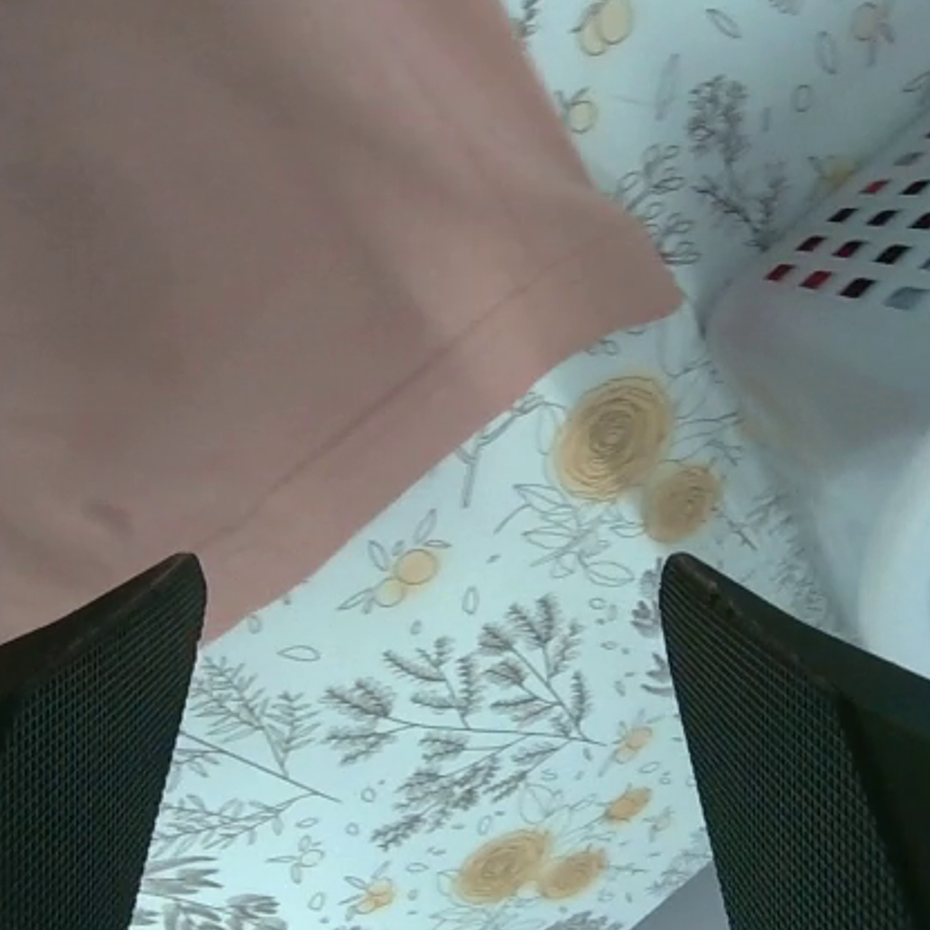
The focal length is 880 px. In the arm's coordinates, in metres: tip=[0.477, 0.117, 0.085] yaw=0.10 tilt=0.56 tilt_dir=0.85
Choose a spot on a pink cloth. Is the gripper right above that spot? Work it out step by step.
Pink cloth: at (151, 229)
Spot straight below the gripper: (310, 410)
Gap right in the image ≈ -0.029 m
Gap up in the image ≈ 0.045 m
Image right, in the arm's axes = (cos(yaw), sin(yaw)) = (cos(0.10), sin(0.10)) = (0.995, 0.100)
Image up, in the arm's axes = (-sin(yaw), cos(yaw)) = (-0.100, 0.995)
Move = gap right × image right + gap up × image up = -0.029 × (0.995, 0.100) + 0.045 × (-0.100, 0.995) = (-0.033, 0.042) m
Goal = tip + move = (0.477, 0.117) + (-0.033, 0.042) = (0.444, 0.159) m
Distance to move = √((-0.033)² + 0.042²) = 0.053 m
Lined up (within 0.02 m)? 0.053 ≥ 0.02, so no
